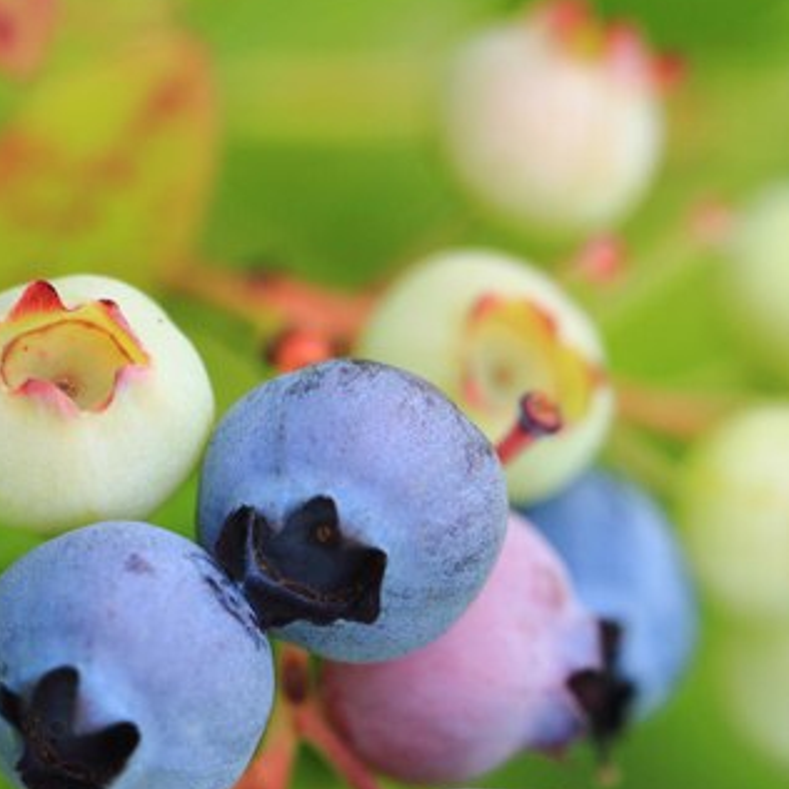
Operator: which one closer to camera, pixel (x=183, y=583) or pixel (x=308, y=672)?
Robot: Should be pixel (x=183, y=583).
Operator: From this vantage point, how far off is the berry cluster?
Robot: Looks like 15.2 centimeters.
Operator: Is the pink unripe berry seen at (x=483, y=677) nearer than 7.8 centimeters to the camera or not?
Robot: Nope.
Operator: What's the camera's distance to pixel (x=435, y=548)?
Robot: Around 13.7 centimeters.
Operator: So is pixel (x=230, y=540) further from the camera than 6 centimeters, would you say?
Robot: Yep.
